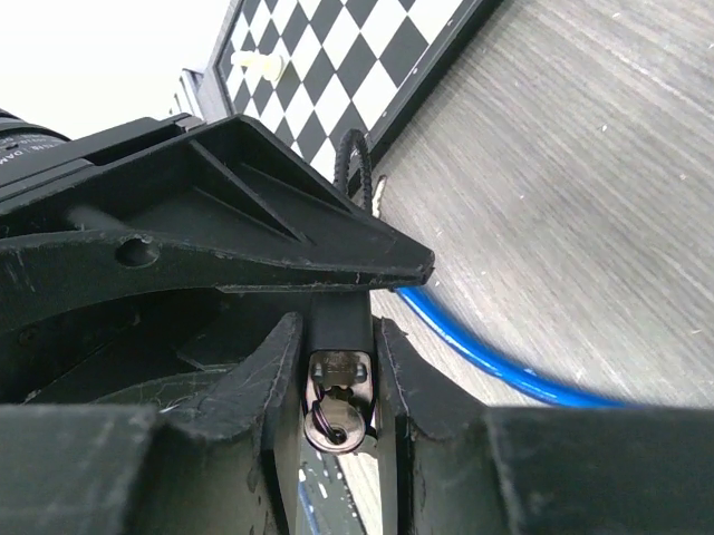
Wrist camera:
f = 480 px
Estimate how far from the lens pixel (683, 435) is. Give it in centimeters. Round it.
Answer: 3 cm
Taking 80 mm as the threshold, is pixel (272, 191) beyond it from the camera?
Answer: yes
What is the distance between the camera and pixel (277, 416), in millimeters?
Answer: 82 mm
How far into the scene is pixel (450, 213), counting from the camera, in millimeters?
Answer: 309 mm
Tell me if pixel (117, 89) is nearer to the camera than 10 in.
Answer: no
